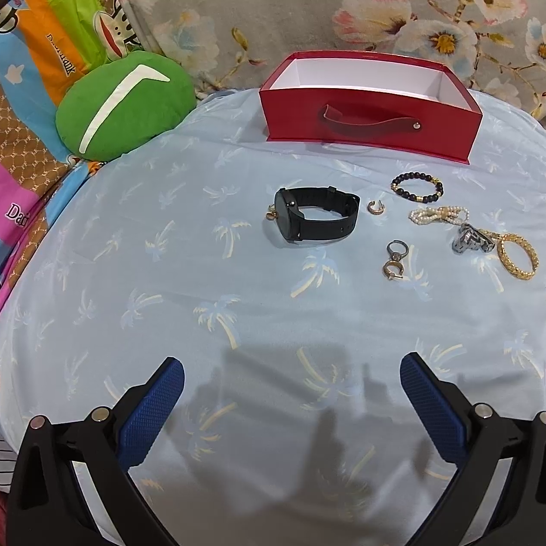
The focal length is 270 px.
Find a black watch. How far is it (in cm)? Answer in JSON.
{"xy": [295, 228], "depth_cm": 22.9}
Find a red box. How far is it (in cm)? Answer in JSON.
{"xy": [376, 99], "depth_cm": 28.1}
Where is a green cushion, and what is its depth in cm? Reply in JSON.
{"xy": [147, 105], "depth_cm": 45.5}
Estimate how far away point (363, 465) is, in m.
0.137
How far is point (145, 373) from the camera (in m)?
0.189
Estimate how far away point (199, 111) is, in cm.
51.5
